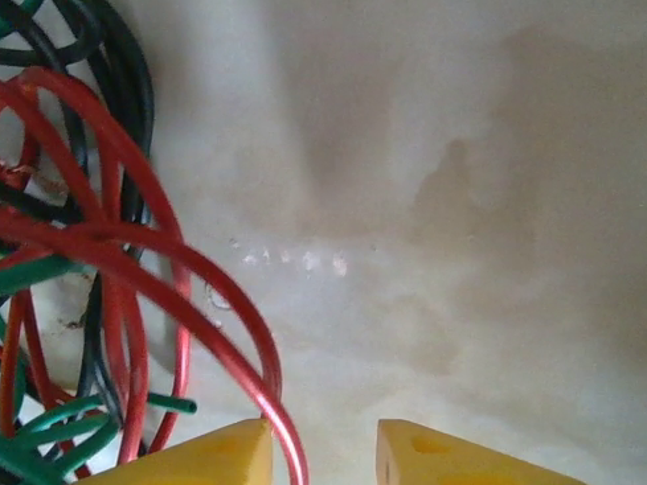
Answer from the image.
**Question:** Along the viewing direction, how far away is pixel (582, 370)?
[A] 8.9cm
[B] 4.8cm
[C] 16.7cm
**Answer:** A

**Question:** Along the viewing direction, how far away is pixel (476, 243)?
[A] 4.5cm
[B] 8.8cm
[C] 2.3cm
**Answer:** B

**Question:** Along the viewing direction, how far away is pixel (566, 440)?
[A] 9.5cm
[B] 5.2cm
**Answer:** A

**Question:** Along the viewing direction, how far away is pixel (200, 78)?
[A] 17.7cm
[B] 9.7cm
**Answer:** B

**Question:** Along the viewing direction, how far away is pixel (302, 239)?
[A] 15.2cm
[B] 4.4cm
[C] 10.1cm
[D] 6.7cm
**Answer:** C

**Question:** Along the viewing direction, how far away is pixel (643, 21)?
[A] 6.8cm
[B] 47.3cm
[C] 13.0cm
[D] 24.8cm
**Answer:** A

